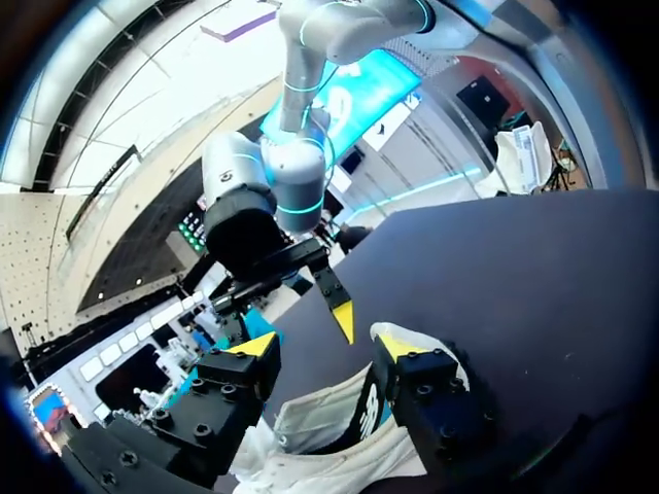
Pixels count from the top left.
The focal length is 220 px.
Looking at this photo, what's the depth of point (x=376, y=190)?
5107 millimetres from the camera.
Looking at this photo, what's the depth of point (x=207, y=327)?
5601 millimetres from the camera.
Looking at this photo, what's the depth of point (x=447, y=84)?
1123 millimetres from the camera.
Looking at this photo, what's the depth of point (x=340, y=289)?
198 millimetres from the camera.
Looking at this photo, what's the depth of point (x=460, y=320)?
215 millimetres from the camera.
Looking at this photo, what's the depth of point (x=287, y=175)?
319 millimetres from the camera.
